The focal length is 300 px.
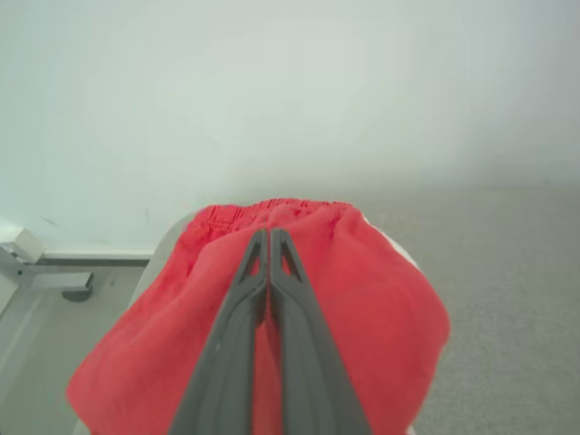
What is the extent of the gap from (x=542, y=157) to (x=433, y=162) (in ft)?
0.516

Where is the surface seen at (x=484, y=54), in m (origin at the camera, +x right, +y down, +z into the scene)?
(0.236, -0.198, 0.369)

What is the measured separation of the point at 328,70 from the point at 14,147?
0.536 meters

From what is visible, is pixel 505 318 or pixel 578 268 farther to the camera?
pixel 578 268

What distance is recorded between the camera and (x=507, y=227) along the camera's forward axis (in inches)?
14.00

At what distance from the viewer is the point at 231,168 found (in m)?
0.478

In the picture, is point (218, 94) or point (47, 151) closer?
point (218, 94)

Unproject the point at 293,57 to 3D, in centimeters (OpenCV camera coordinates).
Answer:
(0.4, -20.3, 37.5)

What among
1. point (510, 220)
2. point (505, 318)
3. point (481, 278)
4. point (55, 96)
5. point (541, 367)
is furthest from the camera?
point (55, 96)

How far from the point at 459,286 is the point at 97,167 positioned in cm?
55.5

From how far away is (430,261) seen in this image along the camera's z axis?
1.043 ft

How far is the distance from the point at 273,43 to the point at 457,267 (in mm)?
335

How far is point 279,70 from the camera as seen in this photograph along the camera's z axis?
1.262 ft

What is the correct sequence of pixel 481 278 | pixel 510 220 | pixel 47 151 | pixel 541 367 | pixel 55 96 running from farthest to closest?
pixel 47 151, pixel 55 96, pixel 510 220, pixel 481 278, pixel 541 367

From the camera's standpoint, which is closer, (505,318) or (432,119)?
(505,318)

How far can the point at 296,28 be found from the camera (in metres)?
0.355

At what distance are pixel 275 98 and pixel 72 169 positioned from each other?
380 mm

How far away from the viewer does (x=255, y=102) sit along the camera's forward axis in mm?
411

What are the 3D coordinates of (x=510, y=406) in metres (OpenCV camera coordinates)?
(0.163, 0.139, 0.212)

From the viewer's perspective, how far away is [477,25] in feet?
1.151

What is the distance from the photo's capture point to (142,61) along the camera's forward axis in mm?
376

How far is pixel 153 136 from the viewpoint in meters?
0.444

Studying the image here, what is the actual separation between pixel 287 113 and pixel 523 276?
0.336m
